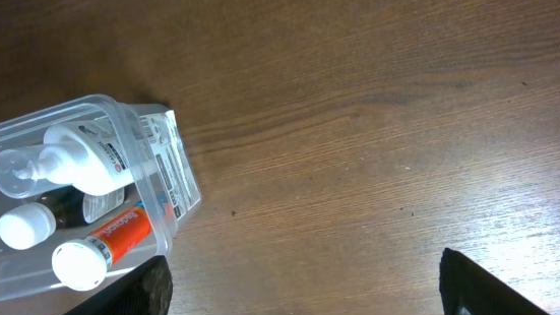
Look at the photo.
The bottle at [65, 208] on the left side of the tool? Yes
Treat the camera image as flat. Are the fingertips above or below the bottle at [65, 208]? The fingertips appear below the bottle at [65, 208] in the camera image.
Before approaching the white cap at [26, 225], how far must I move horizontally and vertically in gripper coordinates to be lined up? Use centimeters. You'd move 18.8 cm left and 7.1 cm down.
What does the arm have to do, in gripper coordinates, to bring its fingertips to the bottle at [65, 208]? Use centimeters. Move 18.3 cm left, 7.9 cm down and 14.7 cm forward.
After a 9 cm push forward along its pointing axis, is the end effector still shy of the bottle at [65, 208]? Yes
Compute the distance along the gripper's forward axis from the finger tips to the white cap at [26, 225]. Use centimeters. 11.6 cm forward.
